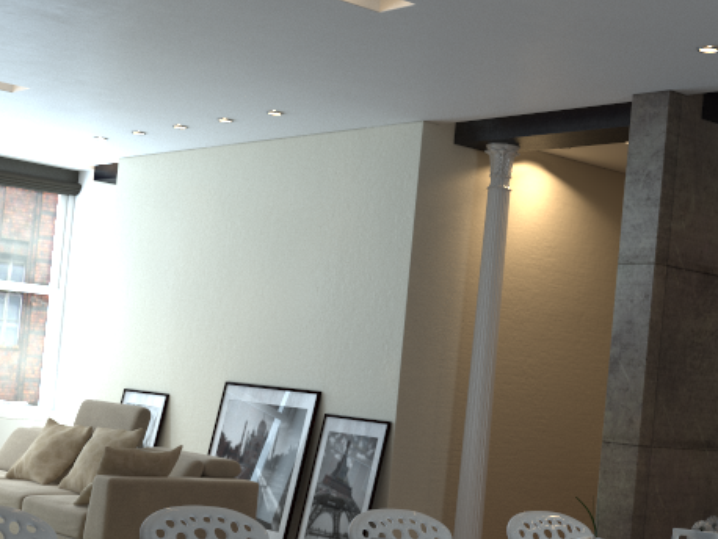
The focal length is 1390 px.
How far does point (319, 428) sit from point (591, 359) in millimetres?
2160

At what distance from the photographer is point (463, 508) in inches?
358

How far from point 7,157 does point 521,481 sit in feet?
19.8

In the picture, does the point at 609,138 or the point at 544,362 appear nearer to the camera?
the point at 609,138

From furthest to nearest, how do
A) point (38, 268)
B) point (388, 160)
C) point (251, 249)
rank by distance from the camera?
point (38, 268) → point (251, 249) → point (388, 160)

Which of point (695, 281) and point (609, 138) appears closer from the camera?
point (695, 281)

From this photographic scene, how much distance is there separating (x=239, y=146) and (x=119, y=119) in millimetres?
995

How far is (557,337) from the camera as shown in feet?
33.2

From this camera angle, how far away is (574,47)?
275 inches

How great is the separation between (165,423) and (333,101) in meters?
3.60

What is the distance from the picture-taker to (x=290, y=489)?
381 inches

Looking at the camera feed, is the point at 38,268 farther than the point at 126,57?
Yes

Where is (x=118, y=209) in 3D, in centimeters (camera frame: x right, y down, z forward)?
(-211, -52, 1230)

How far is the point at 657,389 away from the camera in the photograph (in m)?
7.63

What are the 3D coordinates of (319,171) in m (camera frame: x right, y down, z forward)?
(-0.29, -0.70, 10.10)

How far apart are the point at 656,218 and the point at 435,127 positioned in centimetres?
214

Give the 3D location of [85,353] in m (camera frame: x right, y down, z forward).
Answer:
(-2.59, 0.80, 13.26)

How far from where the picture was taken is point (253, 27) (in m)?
7.25

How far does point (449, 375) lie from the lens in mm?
9429

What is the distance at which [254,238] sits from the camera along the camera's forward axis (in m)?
10.6

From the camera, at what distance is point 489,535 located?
9676 mm

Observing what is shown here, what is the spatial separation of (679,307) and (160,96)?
3.76 meters

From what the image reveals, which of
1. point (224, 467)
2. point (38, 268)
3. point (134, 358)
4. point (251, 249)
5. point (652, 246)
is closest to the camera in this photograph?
point (652, 246)
